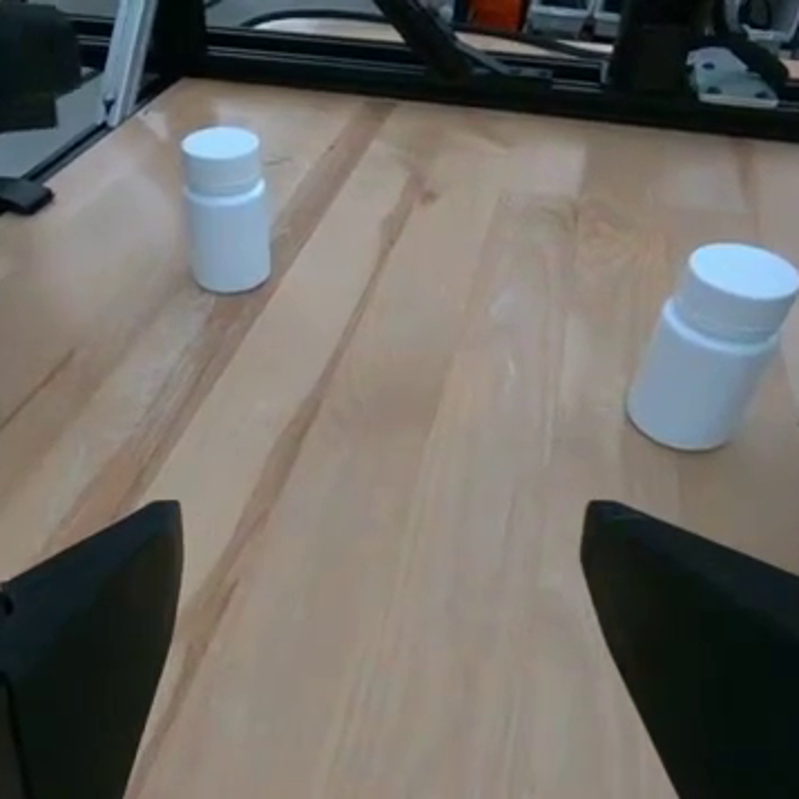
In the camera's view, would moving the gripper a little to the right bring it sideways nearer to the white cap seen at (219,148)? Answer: no
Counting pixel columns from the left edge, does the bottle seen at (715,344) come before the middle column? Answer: no
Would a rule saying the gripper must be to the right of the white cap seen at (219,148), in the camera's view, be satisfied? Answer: yes
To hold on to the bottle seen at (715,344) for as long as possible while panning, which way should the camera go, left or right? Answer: right
